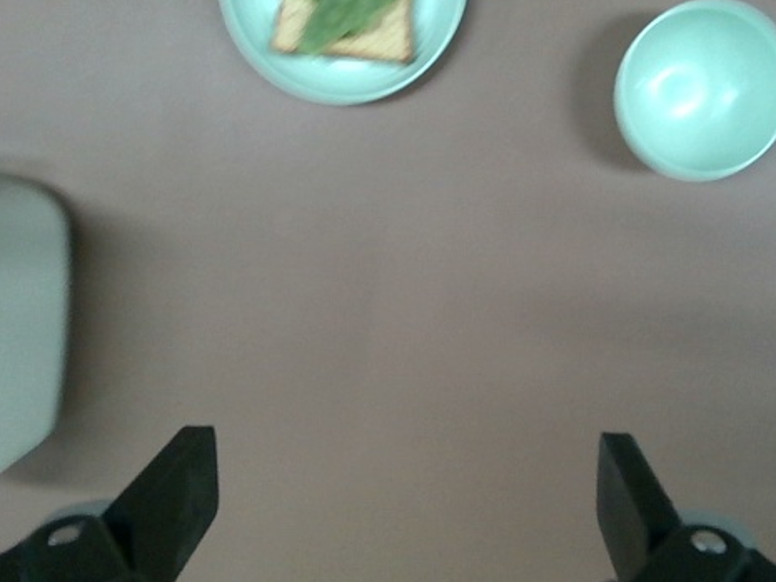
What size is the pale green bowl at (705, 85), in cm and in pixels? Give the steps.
True span: about 14.1 cm
Edge pixels: (638, 156), (773, 21)
Apparent span = sqrt((773 - 638)^2 + (156 - 21)^2) = 191 px
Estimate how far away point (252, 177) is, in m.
0.57
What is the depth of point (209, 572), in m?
0.62
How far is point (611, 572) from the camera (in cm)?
61.2
